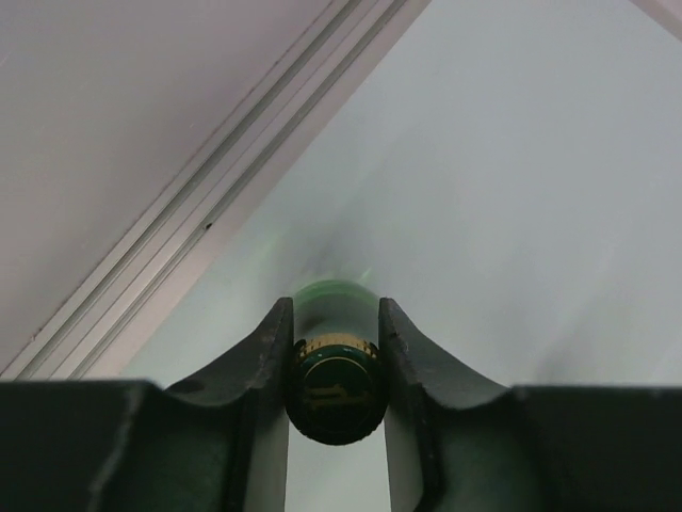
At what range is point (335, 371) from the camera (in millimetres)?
103

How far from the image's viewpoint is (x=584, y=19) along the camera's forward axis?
324 mm

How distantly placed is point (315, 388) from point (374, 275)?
192mm

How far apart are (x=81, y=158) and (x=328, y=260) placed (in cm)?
16.8

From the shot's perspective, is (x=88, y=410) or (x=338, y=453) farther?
(x=338, y=453)

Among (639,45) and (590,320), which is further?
(639,45)

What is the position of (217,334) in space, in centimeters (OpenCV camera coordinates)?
(-8.6, 5.1, 28.1)

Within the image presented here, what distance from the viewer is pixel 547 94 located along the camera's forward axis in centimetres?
31.5

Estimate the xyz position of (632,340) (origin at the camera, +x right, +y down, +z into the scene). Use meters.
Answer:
(0.211, 0.060, 0.302)

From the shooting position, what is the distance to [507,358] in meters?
0.29

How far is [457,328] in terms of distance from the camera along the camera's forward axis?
0.29 m

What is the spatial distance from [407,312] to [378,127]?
0.13 metres

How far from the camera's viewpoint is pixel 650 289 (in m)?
0.31

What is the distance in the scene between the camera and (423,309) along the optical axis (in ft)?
0.96

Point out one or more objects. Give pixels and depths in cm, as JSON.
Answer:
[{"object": "bottle", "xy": [336, 376], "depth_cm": 10.3}]

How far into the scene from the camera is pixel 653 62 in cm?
32.6

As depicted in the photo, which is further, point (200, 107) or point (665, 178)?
point (665, 178)

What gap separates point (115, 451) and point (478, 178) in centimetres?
30.5
